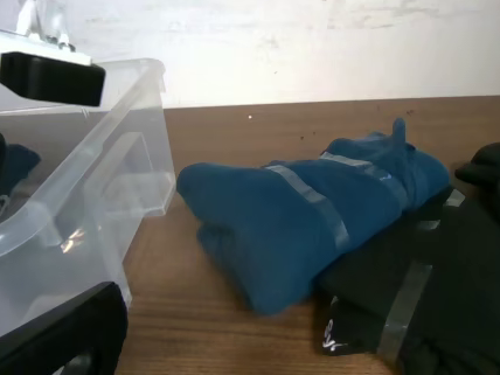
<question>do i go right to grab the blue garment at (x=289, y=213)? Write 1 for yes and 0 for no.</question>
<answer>0</answer>
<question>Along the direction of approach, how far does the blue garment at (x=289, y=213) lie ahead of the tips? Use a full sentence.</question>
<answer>Projected onto the approach axis, the distance from the fingertips to the blue garment at (x=289, y=213) comes to 154 millimetres.</answer>
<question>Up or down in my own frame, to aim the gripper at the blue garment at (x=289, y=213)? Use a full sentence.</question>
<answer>In the gripper's own frame, pointing straight at the blue garment at (x=289, y=213) requires the gripper to move down.</answer>
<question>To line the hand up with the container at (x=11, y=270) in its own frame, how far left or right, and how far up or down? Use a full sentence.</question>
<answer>The alignment correction needed for the container at (x=11, y=270) in the gripper frame is 142 millimetres to the left and 51 millimetres down.</answer>
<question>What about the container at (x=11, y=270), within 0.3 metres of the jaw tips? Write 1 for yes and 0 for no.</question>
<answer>1</answer>
